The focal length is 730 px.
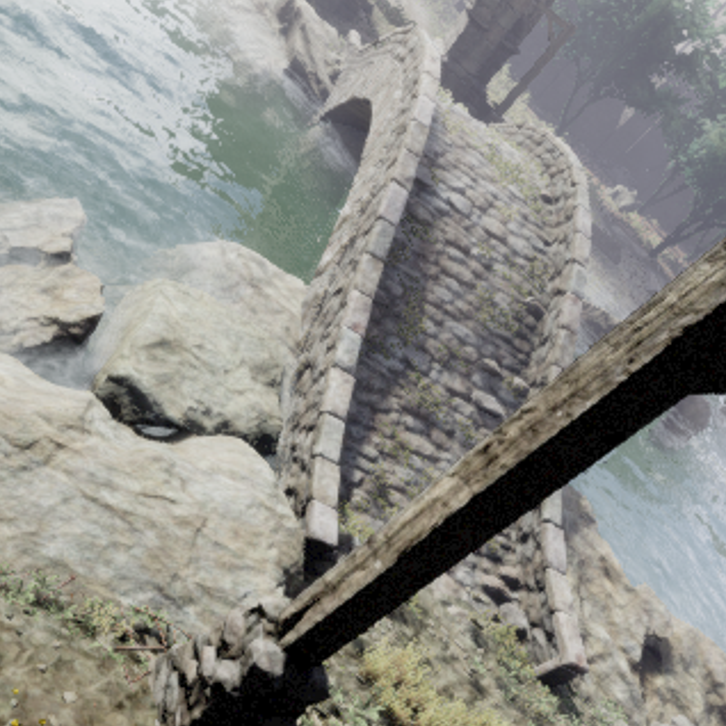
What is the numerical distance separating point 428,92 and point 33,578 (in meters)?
10.4

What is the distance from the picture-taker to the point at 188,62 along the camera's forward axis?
63.1 feet

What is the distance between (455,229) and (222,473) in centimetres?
704

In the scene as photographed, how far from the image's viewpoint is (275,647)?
430 centimetres

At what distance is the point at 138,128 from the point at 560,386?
579 inches

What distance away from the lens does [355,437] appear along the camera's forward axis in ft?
32.7

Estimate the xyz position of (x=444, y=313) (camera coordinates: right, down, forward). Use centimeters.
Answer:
(125, -78, 1208)

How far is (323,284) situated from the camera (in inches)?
464

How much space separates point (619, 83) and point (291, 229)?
985 inches

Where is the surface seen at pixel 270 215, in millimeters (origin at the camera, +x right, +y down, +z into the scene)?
(-2250, -3443, 17167)

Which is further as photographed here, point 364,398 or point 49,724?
point 364,398

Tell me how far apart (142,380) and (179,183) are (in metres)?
8.67

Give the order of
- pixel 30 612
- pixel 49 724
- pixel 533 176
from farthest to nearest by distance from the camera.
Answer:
pixel 533 176 > pixel 30 612 > pixel 49 724

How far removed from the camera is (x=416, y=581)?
3.91 meters

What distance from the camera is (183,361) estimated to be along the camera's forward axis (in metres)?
8.57

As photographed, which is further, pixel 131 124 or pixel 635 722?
pixel 131 124

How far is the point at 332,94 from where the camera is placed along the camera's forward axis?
20.4 m

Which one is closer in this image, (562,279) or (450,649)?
(450,649)

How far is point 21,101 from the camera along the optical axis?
43.8ft

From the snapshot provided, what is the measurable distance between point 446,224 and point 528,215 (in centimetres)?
238

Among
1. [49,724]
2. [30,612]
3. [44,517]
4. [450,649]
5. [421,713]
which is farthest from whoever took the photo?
[450,649]

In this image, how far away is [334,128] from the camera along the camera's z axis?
19856 millimetres

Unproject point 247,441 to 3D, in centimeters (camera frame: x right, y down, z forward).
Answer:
(-144, 97, 882)
